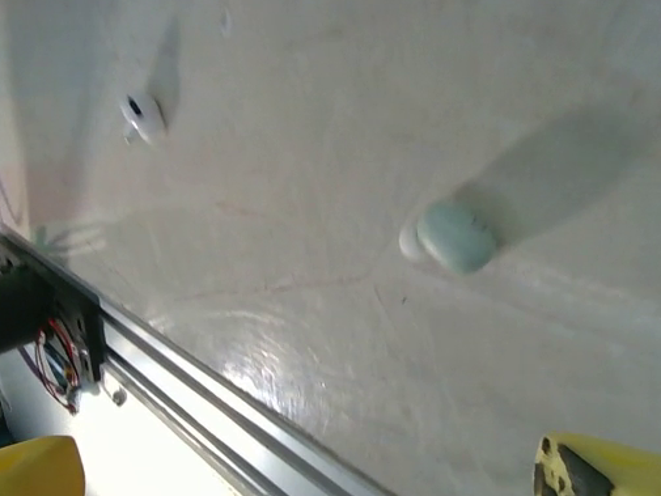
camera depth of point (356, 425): 19.7 cm
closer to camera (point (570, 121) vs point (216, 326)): Point (570, 121)
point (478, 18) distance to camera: 12.8 cm
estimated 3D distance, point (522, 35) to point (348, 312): 10.2 cm
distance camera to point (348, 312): 18.4 cm
